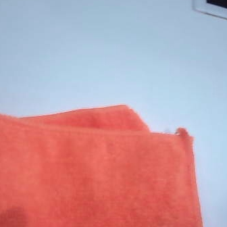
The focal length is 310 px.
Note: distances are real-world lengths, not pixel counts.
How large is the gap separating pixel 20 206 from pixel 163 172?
0.323 feet

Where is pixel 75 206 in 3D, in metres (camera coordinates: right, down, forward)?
(-0.025, 0.060, 0.195)

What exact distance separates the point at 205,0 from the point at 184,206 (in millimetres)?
236

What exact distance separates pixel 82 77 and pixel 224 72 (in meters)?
0.140

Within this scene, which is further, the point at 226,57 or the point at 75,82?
the point at 226,57

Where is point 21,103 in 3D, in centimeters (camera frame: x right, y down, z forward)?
(-6.9, -0.7, 23.0)

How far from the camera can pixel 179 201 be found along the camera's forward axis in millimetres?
210

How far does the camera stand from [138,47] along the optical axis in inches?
11.18

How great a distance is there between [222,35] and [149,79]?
108 millimetres

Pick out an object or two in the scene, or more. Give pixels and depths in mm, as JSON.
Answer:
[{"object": "rag", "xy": [79, 201], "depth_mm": 196}]

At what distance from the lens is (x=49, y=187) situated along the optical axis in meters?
0.195

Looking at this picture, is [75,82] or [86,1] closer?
[75,82]

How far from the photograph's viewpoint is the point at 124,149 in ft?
0.713

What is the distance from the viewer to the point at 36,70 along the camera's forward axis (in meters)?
0.246

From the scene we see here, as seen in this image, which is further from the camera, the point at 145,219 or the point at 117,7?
the point at 117,7

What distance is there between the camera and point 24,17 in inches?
10.51

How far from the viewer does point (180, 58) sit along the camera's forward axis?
0.958 feet

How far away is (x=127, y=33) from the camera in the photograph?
0.289 m
